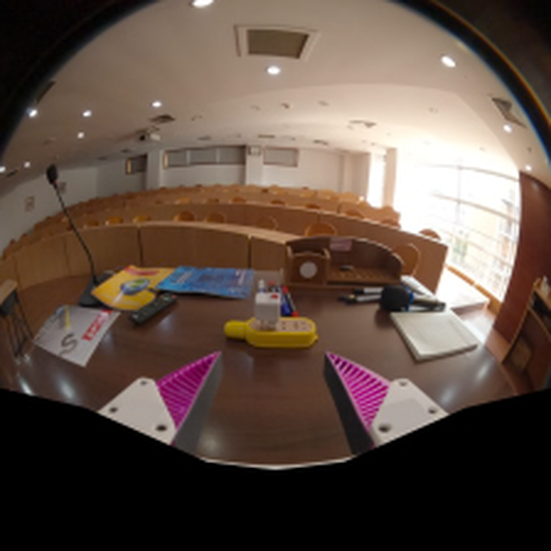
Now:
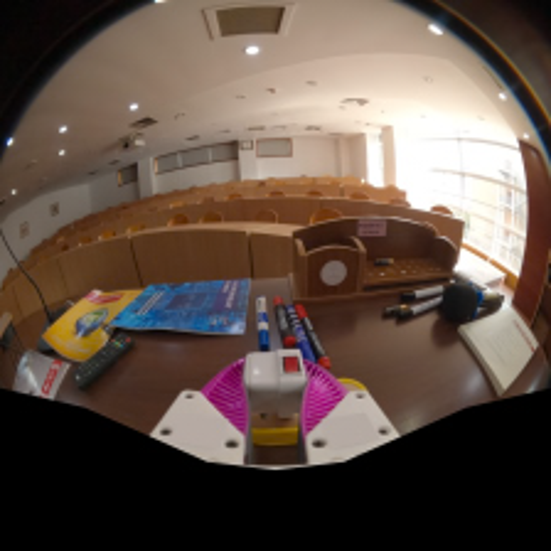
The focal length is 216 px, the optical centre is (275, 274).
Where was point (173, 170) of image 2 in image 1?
[181, 166]
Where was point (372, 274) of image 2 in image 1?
[335, 274]
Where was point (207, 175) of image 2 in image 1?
[214, 176]
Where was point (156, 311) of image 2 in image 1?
[190, 282]
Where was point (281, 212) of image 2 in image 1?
[280, 221]
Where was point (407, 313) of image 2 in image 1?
[353, 300]
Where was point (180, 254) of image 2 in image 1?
[185, 248]
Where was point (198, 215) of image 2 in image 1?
[203, 214]
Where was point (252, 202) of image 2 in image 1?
[254, 209]
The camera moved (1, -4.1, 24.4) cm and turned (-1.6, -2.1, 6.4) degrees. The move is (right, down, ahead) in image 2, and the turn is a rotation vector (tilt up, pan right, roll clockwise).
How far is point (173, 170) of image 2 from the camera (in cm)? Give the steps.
Same point in image 1: (181, 166)
Lens distortion: too large to triangulate
Depth ~ 622.8 cm
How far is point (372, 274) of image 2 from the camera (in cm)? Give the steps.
Same point in image 1: (335, 274)
Lens distortion: too large to triangulate
Depth ~ 43.2 cm
